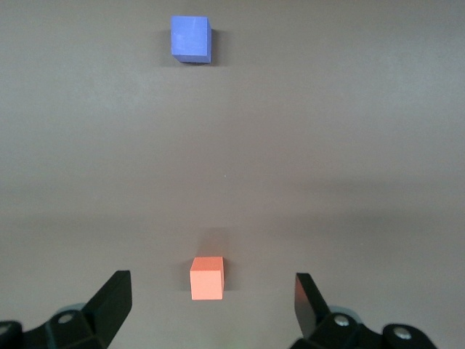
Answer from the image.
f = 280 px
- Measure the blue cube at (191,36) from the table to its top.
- 2.5 inches
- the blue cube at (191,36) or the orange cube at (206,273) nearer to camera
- the blue cube
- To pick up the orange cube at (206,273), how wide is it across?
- 2.5 inches
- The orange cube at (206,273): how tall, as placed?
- 2.2 inches
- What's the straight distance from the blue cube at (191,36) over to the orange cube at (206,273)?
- 16.9 inches
